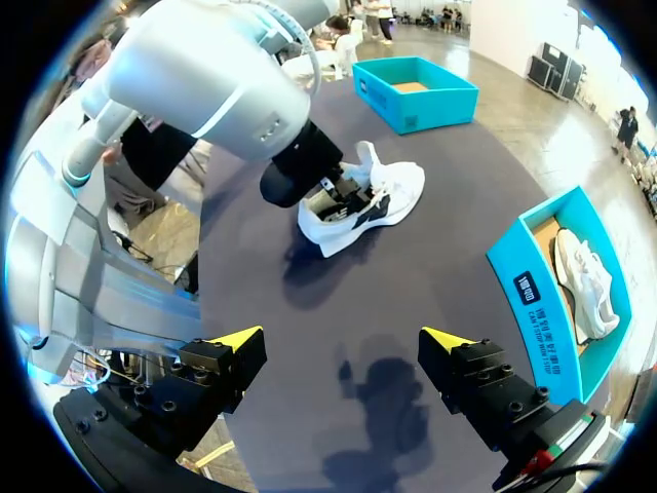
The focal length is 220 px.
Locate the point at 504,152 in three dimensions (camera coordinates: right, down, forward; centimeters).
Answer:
(50.3, -31.1, 47.8)

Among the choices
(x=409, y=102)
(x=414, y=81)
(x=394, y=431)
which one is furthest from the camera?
(x=414, y=81)

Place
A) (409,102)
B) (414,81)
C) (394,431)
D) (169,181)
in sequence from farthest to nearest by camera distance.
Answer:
(169,181) → (414,81) → (409,102) → (394,431)

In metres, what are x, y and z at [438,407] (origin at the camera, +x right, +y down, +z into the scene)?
(0.169, 0.272, 0.280)

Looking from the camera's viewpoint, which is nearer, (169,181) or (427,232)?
(427,232)

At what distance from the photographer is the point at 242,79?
0.350 feet

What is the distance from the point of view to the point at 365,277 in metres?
0.402

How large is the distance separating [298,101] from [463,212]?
41.2 centimetres

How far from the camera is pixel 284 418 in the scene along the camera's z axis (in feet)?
1.019

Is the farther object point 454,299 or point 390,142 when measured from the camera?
point 390,142

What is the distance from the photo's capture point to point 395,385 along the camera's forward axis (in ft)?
1.027

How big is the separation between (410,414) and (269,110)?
1.497 feet

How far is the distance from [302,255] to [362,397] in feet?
0.995

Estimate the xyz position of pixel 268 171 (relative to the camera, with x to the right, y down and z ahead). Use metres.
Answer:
(-0.102, -0.112, 0.269)

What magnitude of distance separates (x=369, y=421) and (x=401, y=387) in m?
0.086

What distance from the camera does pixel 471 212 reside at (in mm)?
420

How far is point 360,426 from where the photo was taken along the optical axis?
289 millimetres

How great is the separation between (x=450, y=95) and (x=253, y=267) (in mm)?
699

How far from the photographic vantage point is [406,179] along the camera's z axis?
0.398 metres

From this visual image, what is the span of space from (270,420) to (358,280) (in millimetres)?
337

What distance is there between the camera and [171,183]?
0.771 metres

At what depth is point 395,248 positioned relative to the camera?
0.417 metres

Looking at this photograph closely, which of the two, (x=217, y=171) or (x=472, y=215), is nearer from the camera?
(x=472, y=215)
